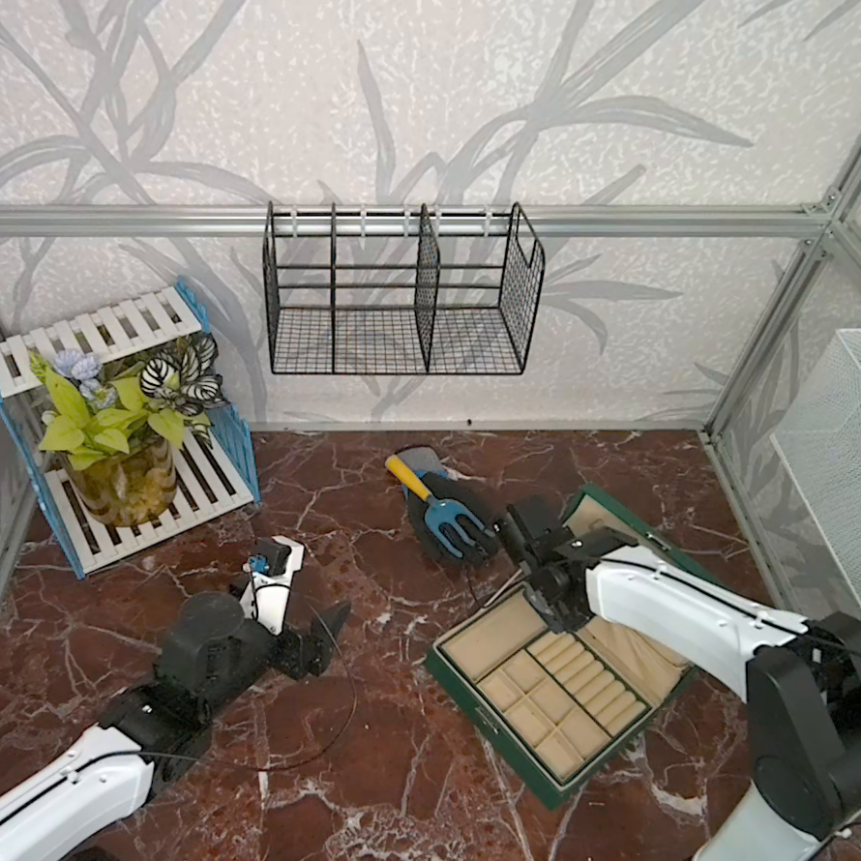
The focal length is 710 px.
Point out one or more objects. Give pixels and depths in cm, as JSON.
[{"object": "black wire basket", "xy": [347, 291], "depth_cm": 107.8}, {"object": "white blue slatted crate", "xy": [216, 474], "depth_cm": 114.3}, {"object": "potted plant glass vase", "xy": [118, 430], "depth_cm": 88.1}]
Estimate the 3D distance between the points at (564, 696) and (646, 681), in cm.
10.4
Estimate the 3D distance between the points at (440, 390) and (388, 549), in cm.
31.7
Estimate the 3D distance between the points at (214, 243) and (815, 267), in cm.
84.7
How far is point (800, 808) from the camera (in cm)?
48.1
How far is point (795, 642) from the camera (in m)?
0.497
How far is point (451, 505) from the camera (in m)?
1.102
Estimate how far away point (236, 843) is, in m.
0.811
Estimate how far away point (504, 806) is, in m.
0.839
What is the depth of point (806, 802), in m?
0.472
